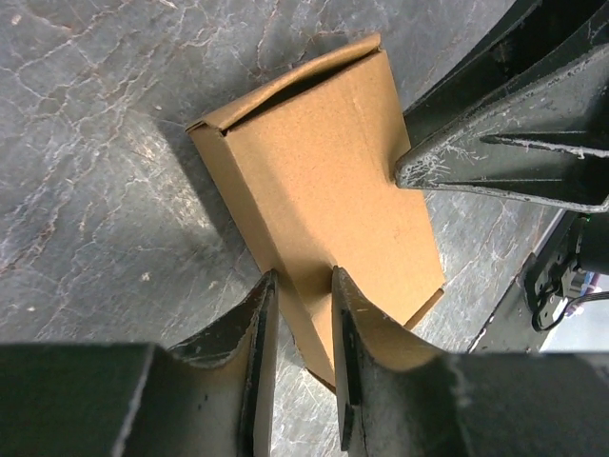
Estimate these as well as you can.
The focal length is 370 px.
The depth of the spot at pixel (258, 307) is 10.1 cm.
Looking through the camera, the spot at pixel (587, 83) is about 12.6 cm away.
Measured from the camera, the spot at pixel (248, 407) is 6.5 cm away.
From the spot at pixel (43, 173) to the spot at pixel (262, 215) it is 6.6 cm.
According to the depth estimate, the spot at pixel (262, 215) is 12.4 cm from the camera.
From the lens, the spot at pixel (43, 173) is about 10.9 cm away.
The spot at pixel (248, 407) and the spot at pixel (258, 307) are 3.7 cm apart.
